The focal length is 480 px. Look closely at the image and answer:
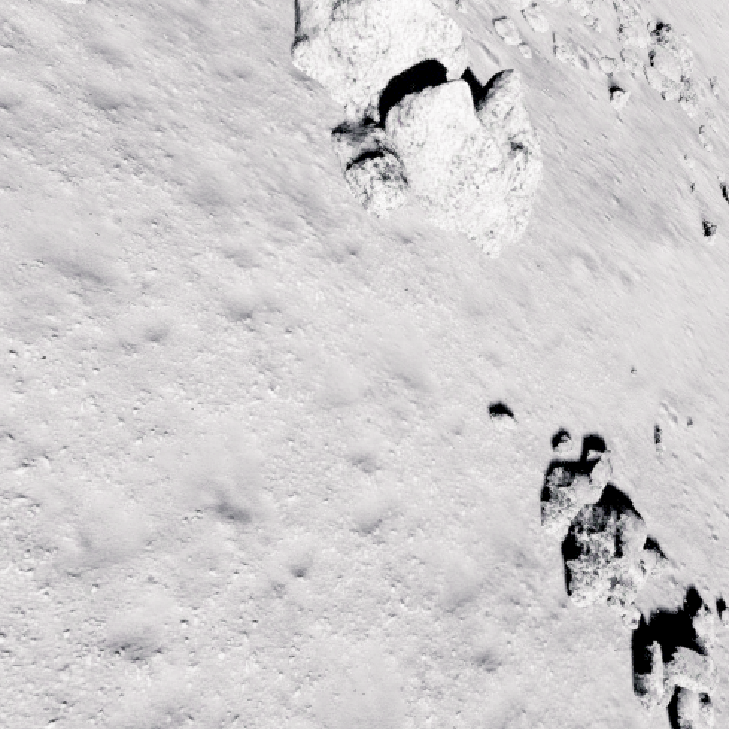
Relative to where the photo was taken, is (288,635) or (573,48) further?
(573,48)

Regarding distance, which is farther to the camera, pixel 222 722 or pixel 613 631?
pixel 613 631

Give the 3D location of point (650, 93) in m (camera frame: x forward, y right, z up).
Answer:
(18.67, 10.93, 10.23)

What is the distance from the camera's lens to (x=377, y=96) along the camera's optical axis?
1111cm

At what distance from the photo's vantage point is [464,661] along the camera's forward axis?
25.8 ft

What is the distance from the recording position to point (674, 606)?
1102 centimetres

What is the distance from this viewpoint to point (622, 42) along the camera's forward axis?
1852cm

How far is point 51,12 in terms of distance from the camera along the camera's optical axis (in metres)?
8.58

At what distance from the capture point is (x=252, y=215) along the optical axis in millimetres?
8970

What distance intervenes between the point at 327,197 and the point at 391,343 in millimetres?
3260

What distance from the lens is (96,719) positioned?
17.5 feet

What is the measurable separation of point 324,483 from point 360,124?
791 centimetres

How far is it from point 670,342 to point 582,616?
9.28m

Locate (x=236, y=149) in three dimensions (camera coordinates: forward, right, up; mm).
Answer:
(9337, -2386, 3974)

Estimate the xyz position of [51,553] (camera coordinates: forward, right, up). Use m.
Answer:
(5.75, -3.80, -2.32)

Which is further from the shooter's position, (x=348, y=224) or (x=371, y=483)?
(x=348, y=224)

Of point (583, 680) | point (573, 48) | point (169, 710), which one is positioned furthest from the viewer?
point (573, 48)

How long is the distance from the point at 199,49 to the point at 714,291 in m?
17.7

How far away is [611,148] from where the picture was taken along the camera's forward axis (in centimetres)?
1630

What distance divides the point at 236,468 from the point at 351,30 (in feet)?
30.0

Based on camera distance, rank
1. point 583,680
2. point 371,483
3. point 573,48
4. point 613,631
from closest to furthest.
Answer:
point 371,483, point 583,680, point 613,631, point 573,48

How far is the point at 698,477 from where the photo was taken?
13.3m

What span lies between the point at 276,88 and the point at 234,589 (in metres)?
9.62
